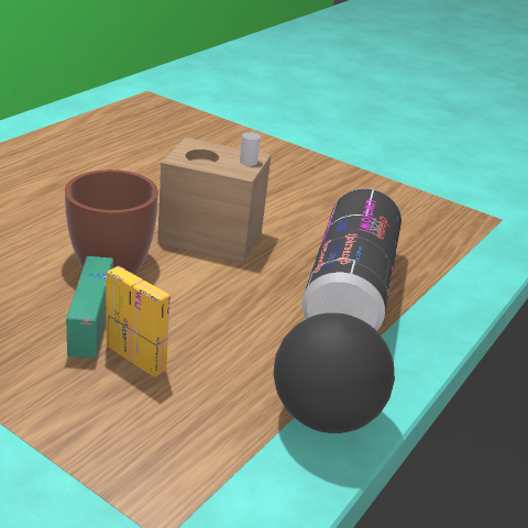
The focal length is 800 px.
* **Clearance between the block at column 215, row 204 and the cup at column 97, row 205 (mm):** 12mm
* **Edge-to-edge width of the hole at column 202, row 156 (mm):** 25mm
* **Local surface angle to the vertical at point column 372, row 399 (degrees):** 11 deg
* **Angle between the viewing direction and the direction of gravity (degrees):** 58 deg
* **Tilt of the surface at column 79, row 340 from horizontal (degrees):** 90 deg
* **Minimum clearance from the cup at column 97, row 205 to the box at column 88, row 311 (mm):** 10mm
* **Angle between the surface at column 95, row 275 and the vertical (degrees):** 90 deg
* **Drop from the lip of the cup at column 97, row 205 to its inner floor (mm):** 54mm
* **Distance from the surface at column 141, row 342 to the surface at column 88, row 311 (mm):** 38mm
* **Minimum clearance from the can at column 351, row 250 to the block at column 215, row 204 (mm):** 52mm
